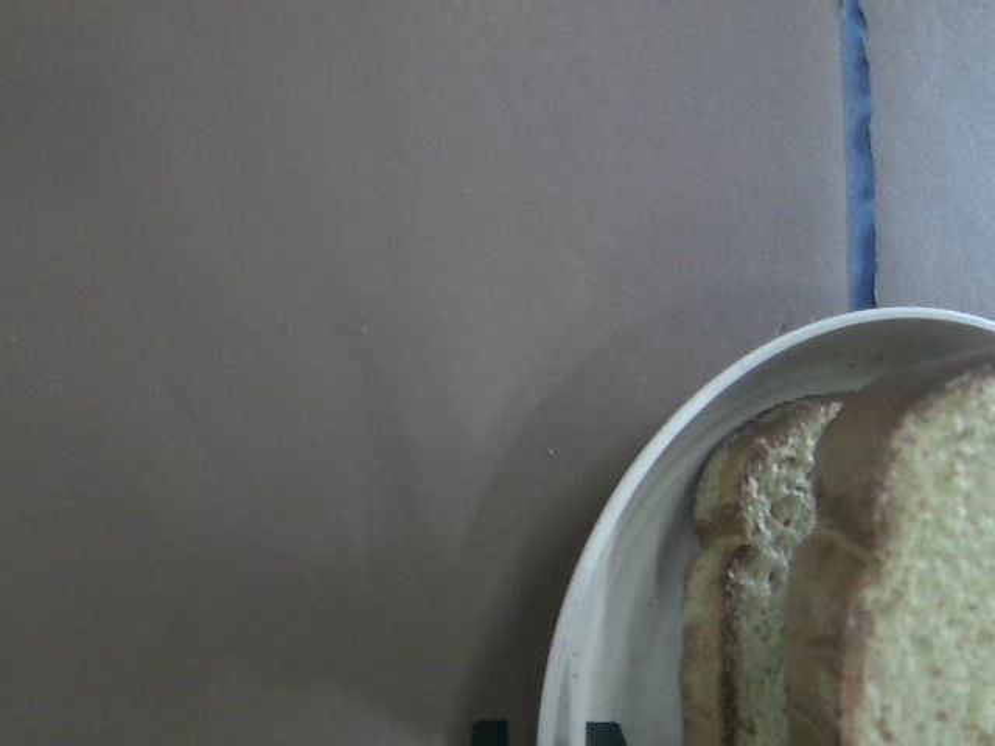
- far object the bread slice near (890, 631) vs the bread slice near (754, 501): The bread slice near (754, 501)
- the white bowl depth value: 169 mm
